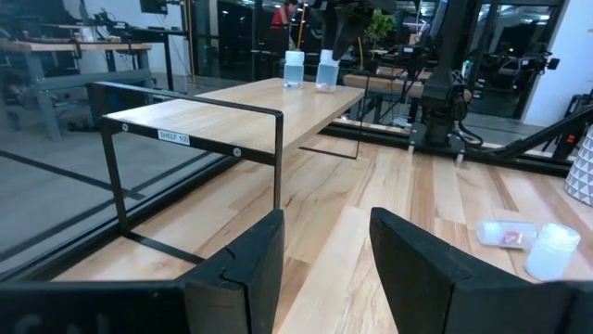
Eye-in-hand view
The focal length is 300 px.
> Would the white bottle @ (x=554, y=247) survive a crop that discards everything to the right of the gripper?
no
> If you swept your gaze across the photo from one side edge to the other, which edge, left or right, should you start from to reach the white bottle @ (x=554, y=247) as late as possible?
left
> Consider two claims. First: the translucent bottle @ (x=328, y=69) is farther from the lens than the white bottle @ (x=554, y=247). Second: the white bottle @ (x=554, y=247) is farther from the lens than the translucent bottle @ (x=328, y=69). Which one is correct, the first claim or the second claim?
the first claim
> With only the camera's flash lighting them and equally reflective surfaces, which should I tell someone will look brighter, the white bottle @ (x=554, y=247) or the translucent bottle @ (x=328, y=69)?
the white bottle
